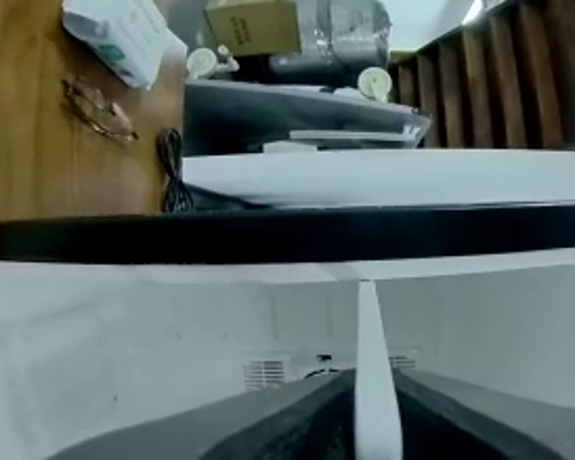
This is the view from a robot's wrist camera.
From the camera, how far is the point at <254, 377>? 14.4 in.
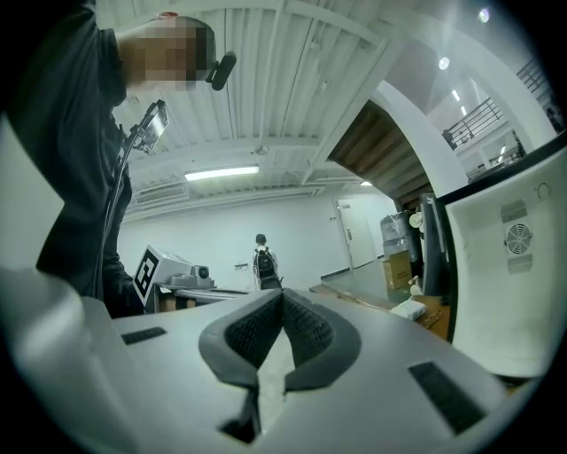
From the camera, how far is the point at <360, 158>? 88.4 in.
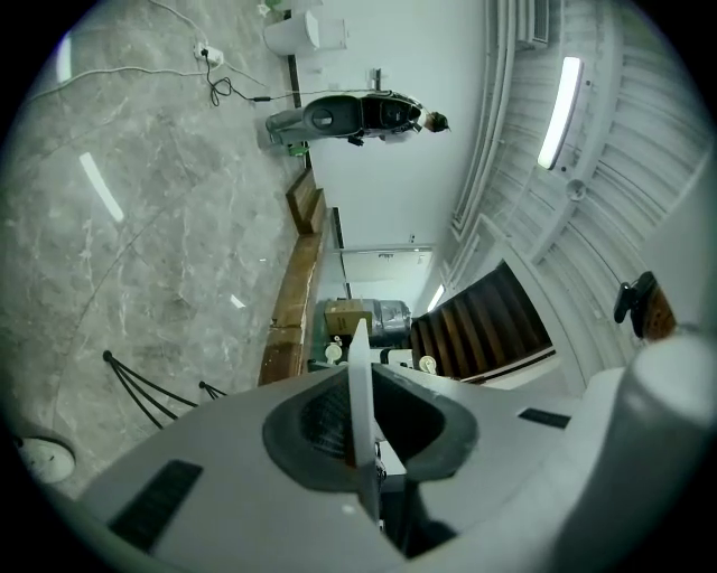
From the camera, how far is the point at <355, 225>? 120.9 in.
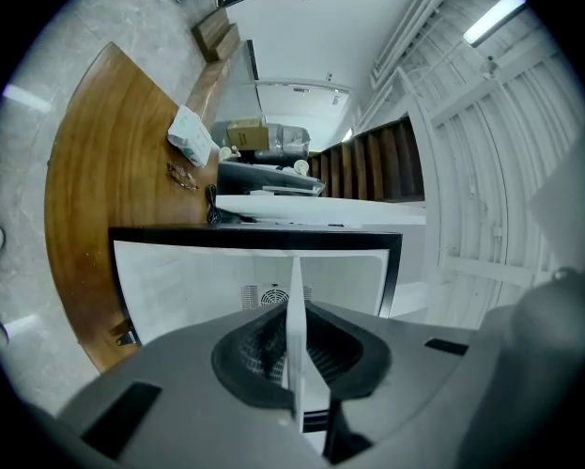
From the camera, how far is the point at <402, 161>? 65.3 in.
